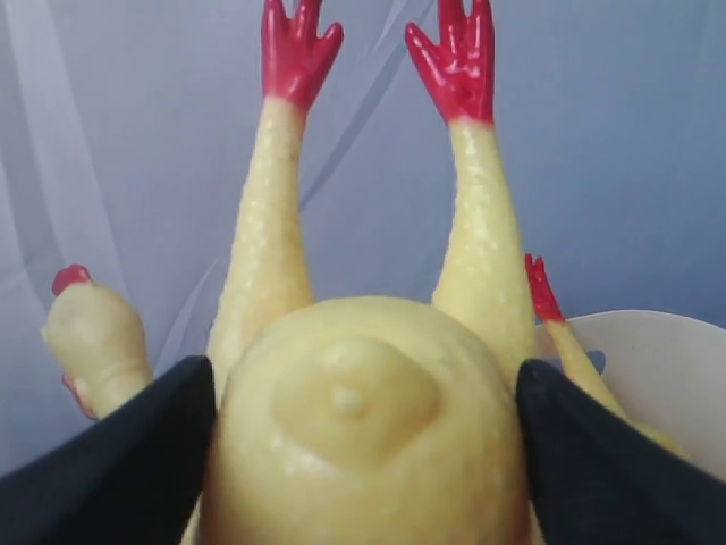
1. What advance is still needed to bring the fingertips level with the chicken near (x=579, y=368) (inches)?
7.7 inches from the fingertips.
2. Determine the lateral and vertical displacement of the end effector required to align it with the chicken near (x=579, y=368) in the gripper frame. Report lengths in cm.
In the gripper's own frame, pointing the fingers straight at the chicken near (x=579, y=368) calls for a shift of 13.1 centimetres to the right and 11.8 centimetres down.
